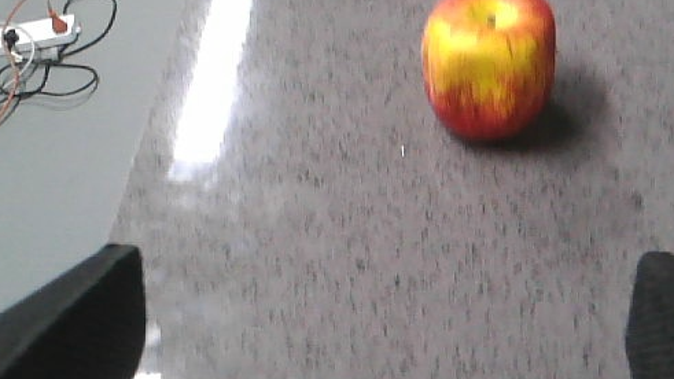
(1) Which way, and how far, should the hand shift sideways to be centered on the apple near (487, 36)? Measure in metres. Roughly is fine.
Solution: Maybe 0.05 m to the right.
